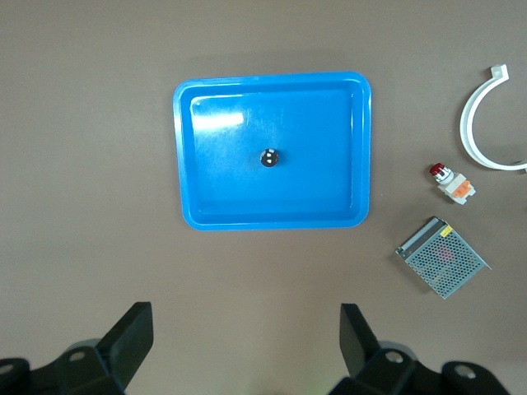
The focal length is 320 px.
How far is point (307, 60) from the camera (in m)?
0.548
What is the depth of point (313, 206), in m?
0.595
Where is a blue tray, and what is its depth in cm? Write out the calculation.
Position in the image: (311, 118)
Endpoints: (177, 155), (369, 148)
Apparent size = √((369 − 177)² + (155 − 148)²) = 192 px
Actual size ≈ 33.3 cm
Depth = focal length × actual size ÷ apparent size = 320 × 33.3 ÷ 192 = 55.5 cm
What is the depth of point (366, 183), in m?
0.554
